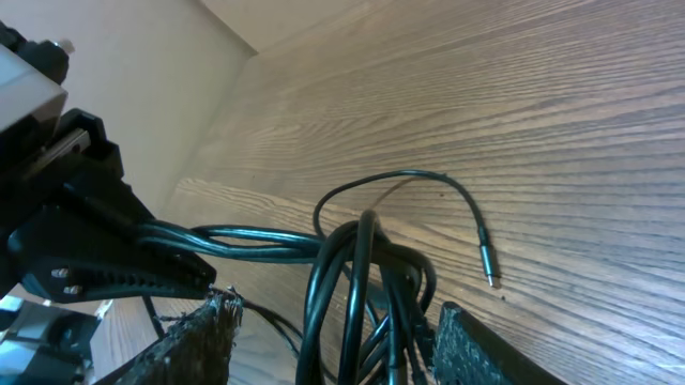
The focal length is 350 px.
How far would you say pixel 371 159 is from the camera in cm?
38.5

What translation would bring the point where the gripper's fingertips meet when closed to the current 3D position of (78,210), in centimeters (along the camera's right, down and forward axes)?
(-11.8, -2.6, 6.1)

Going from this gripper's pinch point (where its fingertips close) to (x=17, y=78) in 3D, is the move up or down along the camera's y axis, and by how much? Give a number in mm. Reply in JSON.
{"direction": "up", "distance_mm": 70}

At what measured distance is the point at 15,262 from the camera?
14.0cm

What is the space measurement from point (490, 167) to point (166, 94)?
2.692 ft

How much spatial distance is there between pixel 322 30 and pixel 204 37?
15.60 inches

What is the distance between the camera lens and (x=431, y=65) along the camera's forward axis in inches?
15.28

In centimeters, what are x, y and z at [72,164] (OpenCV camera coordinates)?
(-12.3, -1.2, 15.8)

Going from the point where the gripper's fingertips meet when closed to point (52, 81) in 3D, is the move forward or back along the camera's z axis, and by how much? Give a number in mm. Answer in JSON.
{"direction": "forward", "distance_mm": 21}

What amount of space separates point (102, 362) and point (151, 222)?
70.3 cm

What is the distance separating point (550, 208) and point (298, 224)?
0.275 meters

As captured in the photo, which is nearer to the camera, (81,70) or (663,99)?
(663,99)

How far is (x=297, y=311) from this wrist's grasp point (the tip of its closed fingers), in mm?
279

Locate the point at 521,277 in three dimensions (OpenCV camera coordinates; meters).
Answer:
(0.118, 0.056, 0.225)

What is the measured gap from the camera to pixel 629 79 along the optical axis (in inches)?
9.24

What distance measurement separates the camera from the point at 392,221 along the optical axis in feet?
1.063

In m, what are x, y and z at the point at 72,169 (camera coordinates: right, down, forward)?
(-0.121, -0.010, 0.156)

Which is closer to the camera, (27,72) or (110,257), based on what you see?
(27,72)

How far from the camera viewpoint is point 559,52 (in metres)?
0.283

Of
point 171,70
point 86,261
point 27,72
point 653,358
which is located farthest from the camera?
point 171,70

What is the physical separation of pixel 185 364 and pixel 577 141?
27.0 centimetres

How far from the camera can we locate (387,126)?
0.393m

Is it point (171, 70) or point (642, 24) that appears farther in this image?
point (171, 70)

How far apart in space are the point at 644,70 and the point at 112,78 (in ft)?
3.022

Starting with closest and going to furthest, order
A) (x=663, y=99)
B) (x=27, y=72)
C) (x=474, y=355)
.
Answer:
(x=474, y=355) < (x=27, y=72) < (x=663, y=99)

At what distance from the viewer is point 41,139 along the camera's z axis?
143 mm

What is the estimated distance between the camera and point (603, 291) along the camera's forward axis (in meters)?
0.192
